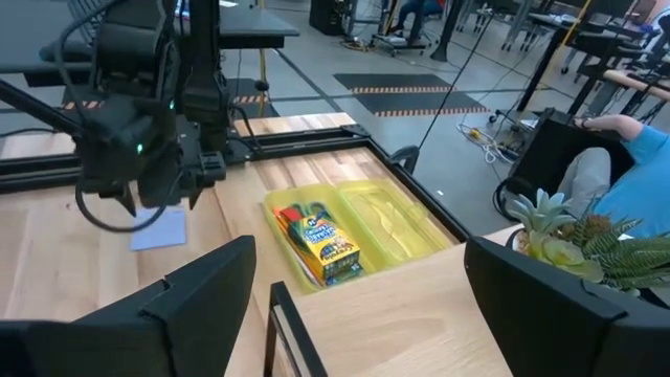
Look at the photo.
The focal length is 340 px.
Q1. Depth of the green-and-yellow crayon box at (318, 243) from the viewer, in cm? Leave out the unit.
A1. 52.1

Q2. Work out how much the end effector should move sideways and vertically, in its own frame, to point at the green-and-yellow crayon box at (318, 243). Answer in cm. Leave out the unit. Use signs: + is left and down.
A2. (3.2, 20.3)

